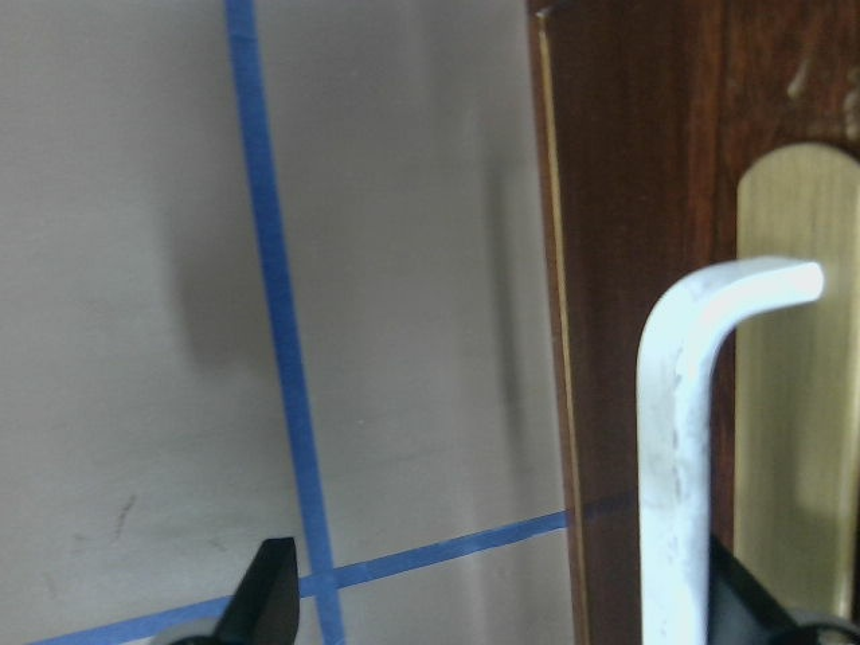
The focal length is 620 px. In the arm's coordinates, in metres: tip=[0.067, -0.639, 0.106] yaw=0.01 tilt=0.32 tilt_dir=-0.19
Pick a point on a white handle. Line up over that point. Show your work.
White handle: pixel (672, 458)
Spot straight below the gripper: (383, 419)
Error right in the picture ≈ 0.026 m
Error up in the picture ≈ 0.036 m (measured in the arm's xy plane; from this camera angle, the point appears below the landing spot)
Picture right, in the arm's axes = (cos(yaw), sin(yaw)) = (cos(0.01), sin(0.01)) = (1.000, 0.010)
Picture up, in the arm's axes = (-sin(yaw), cos(yaw)) = (-0.010, 1.000)
Move = error right × picture right + error up × picture up = 0.026 × (1.000, 0.010) + 0.036 × (-0.010, 1.000) = (0.026, 0.036) m
New position = tip + move = (0.067, -0.639) + (0.026, 0.036) = (0.093, -0.603) m
Distance to move = √(0.026² + 0.036²) = 0.044 m
Lined up already (within 0.02 m)? 0.044 ≥ 0.02, so no
